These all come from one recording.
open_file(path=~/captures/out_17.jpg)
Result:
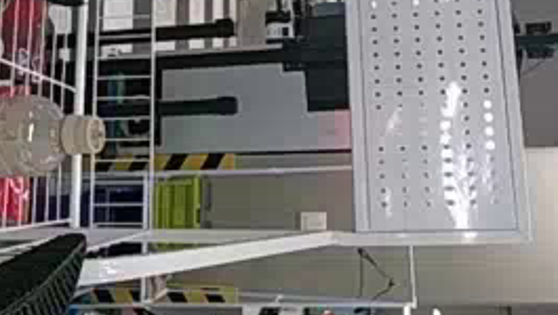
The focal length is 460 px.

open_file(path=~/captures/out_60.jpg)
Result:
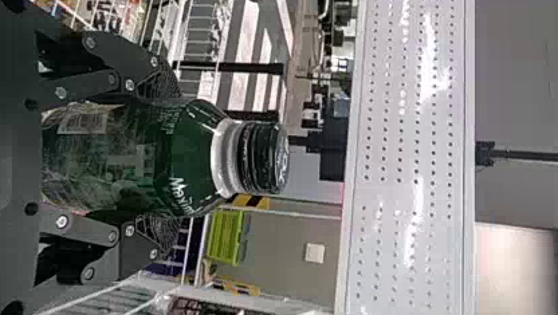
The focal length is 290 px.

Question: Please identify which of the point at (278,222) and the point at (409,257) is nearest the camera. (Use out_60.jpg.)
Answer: point at (409,257)

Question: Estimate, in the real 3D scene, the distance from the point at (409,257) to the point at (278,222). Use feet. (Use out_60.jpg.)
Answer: 5.6

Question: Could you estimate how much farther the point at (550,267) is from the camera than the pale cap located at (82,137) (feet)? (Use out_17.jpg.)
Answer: 5.5

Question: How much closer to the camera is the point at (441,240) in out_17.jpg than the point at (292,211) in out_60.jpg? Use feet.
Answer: 5.2

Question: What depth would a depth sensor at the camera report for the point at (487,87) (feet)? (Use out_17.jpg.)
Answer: 1.7

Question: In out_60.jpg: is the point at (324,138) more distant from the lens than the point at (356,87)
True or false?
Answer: True.

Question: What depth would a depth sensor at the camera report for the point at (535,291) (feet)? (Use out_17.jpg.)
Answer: 6.7

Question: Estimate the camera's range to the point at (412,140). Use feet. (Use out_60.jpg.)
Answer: 1.5

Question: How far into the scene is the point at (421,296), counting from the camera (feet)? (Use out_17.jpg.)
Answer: 6.8

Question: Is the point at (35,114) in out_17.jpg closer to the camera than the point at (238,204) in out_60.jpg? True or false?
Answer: True.

